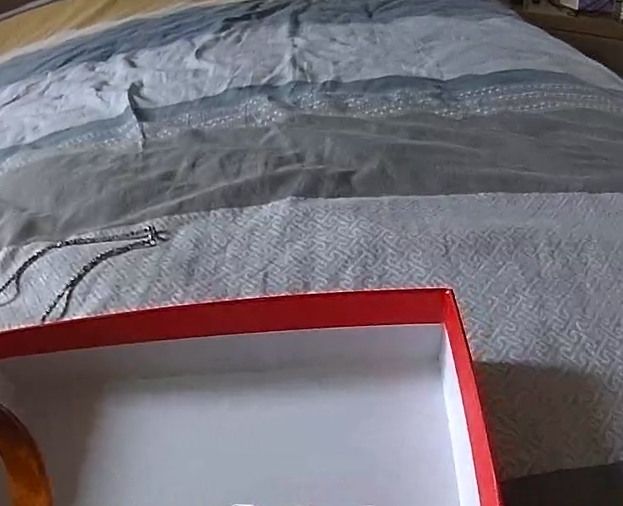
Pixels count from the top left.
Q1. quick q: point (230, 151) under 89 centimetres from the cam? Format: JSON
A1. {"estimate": true}

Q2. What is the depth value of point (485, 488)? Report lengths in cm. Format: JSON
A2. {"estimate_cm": 12.9}

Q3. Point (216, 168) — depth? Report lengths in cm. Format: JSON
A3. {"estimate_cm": 35.8}

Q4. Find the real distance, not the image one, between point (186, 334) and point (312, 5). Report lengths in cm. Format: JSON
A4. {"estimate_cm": 90.3}

